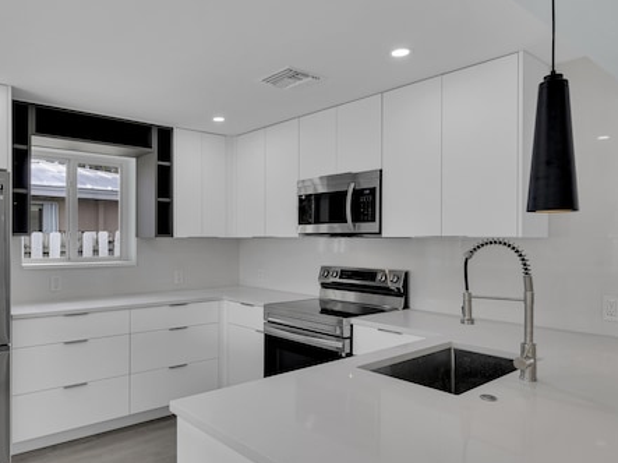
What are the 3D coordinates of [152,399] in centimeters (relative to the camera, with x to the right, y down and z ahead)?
(-117, 126, 331)

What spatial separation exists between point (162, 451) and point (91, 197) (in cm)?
208

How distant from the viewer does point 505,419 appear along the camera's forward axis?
1244 millimetres

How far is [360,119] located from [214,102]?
984mm

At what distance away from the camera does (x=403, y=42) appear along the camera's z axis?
2.21 m

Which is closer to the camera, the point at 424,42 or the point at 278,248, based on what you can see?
the point at 424,42

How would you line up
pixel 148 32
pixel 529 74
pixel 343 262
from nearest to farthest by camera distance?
pixel 148 32 → pixel 529 74 → pixel 343 262

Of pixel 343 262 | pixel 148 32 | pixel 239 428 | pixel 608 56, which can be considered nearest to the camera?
pixel 239 428

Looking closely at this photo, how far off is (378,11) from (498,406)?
1504 mm

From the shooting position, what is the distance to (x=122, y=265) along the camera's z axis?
3.73 meters

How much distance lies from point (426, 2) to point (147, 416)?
324 cm

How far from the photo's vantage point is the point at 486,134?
8.10 ft

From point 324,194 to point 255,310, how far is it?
1013mm

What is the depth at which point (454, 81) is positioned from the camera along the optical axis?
8.52ft

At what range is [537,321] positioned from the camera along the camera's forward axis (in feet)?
8.68

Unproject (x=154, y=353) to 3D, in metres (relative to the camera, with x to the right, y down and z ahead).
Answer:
(-1.16, 0.91, 3.32)

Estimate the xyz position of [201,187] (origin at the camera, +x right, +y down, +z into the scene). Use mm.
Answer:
(-938, -381, 3924)

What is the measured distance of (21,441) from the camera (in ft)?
8.91

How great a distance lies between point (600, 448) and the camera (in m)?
1.10

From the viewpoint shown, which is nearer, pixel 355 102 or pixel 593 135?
pixel 593 135

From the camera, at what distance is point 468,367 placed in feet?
6.95

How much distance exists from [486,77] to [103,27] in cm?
186

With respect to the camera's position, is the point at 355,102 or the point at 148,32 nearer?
the point at 148,32
